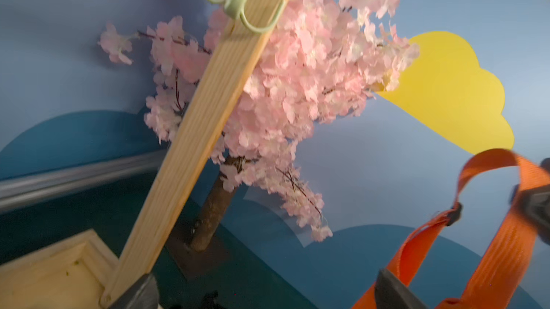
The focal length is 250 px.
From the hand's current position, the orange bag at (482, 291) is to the right.
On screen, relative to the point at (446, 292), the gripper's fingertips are higher.
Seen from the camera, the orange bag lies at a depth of 18.0 centimetres.
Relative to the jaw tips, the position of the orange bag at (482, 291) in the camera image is lower.
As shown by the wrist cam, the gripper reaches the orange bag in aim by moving down.
